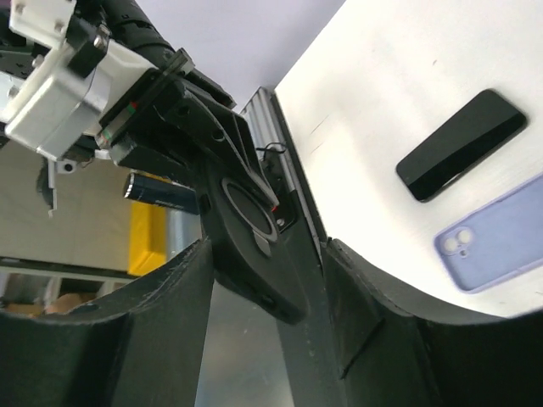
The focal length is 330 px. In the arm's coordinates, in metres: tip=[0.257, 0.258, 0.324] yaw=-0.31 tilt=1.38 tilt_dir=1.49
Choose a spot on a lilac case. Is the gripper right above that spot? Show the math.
Lilac case: pixel (495, 245)
Spot straight below the gripper: (504, 297)
Gap right in the image ≈ 0.004 m
Gap up in the image ≈ 0.053 m
Image right, in the arm's axes = (cos(yaw), sin(yaw)) = (cos(-0.31), sin(-0.31)) = (0.952, -0.305)
Image up, in the arm's axes = (-sin(yaw), cos(yaw)) = (0.305, 0.952)
Move = gap right × image right + gap up × image up = 0.004 × (0.952, -0.305) + 0.053 × (0.305, 0.952) = (0.020, 0.049) m
New position = tip + move = (0.257, 0.258) + (0.020, 0.049) = (0.277, 0.307) m
Length of the move = √(0.020² + 0.049²) = 0.053 m
Lined up (within 0.02 m)? 0.053 ≥ 0.02, so no
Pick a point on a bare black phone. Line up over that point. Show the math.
Bare black phone: pixel (489, 120)
Spot straight below the gripper: (504, 297)
Gap right in the image ≈ 0.032 m (as if seen from straight overhead; perspective puts the point's pixel left of the landing spot)
Gap up in the image ≈ 0.192 m
Image right, in the arm's axes = (cos(yaw), sin(yaw)) = (cos(-0.31), sin(-0.31)) = (0.952, -0.305)
Image up, in the arm's axes = (-sin(yaw), cos(yaw)) = (0.305, 0.952)
Move = gap right × image right + gap up × image up = 0.032 × (0.952, -0.305) + 0.192 × (0.305, 0.952) = (0.089, 0.173) m
New position = tip + move = (0.257, 0.258) + (0.089, 0.173) = (0.346, 0.431) m
Length of the move = √(0.089² + 0.173²) = 0.195 m
Lined up already (within 0.02 m)? 0.195 ≥ 0.02, so no
